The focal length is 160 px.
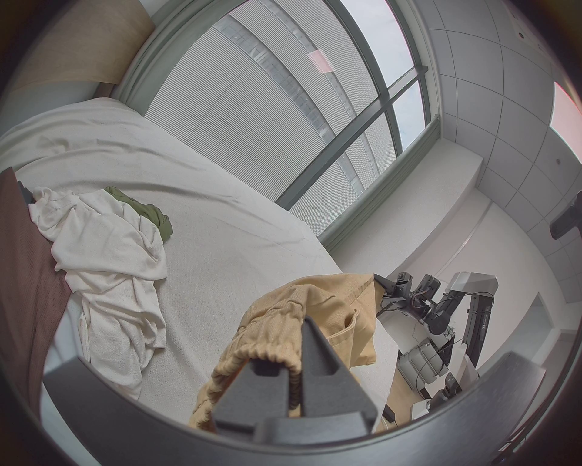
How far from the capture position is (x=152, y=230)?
0.731 ft

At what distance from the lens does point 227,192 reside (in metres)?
0.709

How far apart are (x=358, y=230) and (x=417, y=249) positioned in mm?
858

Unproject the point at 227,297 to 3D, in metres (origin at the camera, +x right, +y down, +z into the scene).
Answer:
(-0.131, 0.135, 0.303)

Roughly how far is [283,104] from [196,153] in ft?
2.454

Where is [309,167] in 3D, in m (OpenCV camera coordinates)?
(0.189, -0.642, 1.458)

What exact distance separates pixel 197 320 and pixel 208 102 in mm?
1200

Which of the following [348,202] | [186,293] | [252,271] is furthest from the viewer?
[348,202]

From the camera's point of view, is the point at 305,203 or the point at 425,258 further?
the point at 425,258

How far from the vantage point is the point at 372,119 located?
4.037 ft

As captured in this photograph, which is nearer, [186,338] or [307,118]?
[186,338]

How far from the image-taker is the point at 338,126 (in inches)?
51.56

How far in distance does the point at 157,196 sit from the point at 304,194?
4.418 feet

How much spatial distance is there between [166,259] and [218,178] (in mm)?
622

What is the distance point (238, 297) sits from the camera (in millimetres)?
326

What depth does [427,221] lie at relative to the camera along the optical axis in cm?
167.1

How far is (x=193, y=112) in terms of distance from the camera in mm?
762

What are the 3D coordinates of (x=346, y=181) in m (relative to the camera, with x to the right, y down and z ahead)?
(0.639, -0.581, 1.683)

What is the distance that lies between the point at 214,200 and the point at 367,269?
197.7 centimetres

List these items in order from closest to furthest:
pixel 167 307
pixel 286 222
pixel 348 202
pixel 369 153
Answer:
pixel 167 307 → pixel 286 222 → pixel 369 153 → pixel 348 202

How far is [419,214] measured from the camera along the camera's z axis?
174.2 cm

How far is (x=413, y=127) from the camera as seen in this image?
155.2cm

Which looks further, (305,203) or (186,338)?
(305,203)
